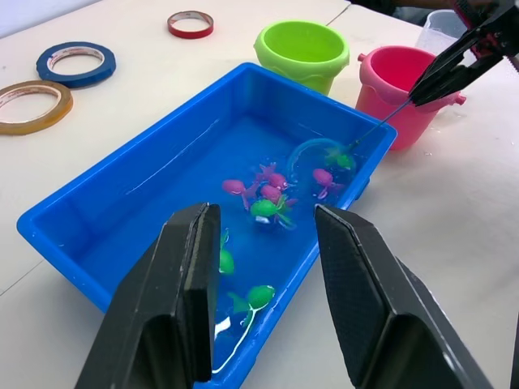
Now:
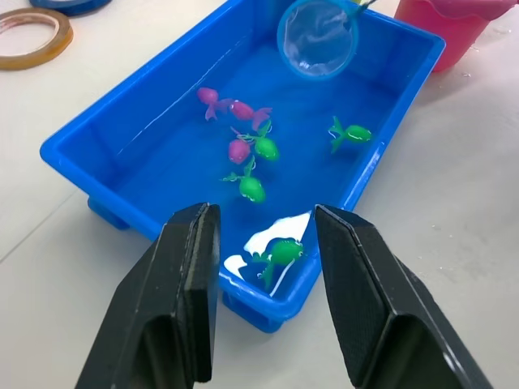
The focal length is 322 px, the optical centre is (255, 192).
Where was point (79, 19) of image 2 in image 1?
[80, 91]
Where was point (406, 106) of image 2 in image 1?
[359, 189]
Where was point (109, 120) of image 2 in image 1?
[88, 193]
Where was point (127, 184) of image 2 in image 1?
[101, 250]
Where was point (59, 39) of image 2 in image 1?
[59, 109]
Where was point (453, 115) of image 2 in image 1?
[416, 190]
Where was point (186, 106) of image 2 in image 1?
[164, 177]
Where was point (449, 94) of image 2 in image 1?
[412, 170]
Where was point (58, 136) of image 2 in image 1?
[37, 209]
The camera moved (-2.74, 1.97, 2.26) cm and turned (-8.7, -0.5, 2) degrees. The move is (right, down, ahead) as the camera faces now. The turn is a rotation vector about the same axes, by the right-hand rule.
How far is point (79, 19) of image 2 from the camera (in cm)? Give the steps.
In image 1: (80, 91)
Lens distortion: small
Without the rotation = (80, 91) rotated by (8.7, 0.5, -2) degrees = (69, 42)
Shift in y = 42 - 19 = 23 px
Pixels from centre = 42 - 192 = -150 px
Depth = (focal length * move down - pixels from centre * move ahead) / shift = (322 * 1.97 - (-150) * 2.26) / 23 = (634.34 - (-339)) / 23 = 973.34 / 23 = 42.3 cm
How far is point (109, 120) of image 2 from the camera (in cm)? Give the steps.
In image 1: (88, 193)
Lens distortion: small
Without the rotation = (88, 193) rotated by (8.7, 0.5, -2) degrees = (89, 150)
Shift in y = 150 - 120 = 30 px
Pixels from centre = 150 - 192 = -42 px
Depth = (focal length * move down - pixels from centre * move ahead) / shift = (322 * 1.97 - (-42) * 2.26) / 30 = (634.34 - (-94.92)) / 30 = 729.26 / 30 = 24.3 cm
